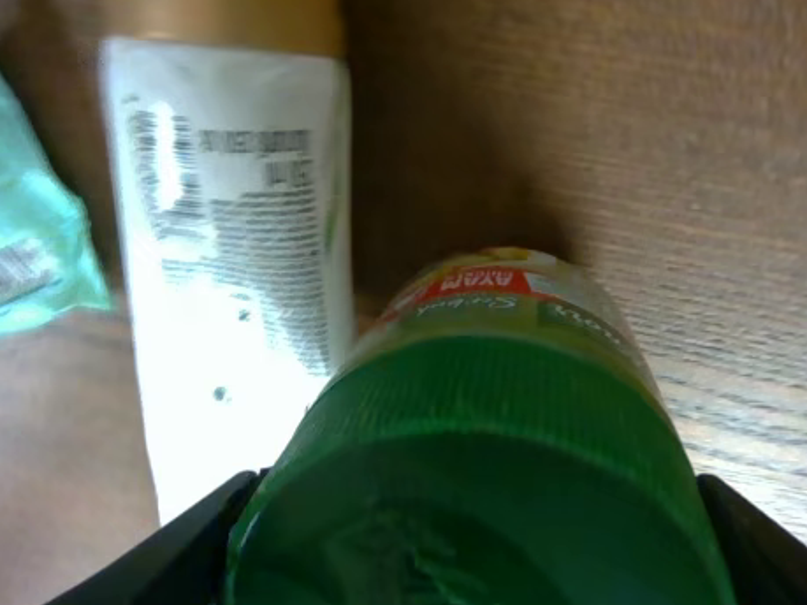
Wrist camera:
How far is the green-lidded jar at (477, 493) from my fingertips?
3.0 cm
